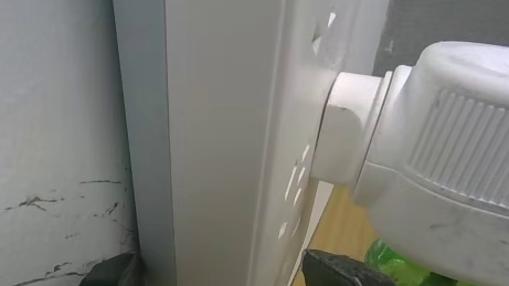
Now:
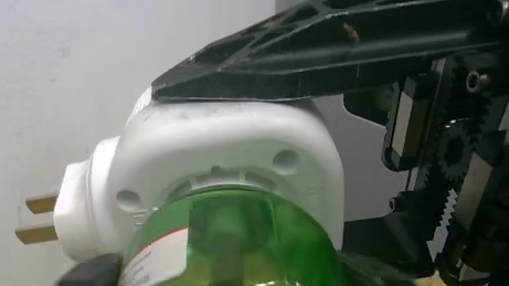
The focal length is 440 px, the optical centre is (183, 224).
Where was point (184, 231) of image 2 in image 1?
out of view
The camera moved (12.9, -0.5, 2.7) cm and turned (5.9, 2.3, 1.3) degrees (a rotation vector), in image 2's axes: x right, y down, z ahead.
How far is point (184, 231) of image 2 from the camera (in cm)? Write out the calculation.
Match in image 1: out of view, so can't triangulate
Depth ~ 7.8 cm
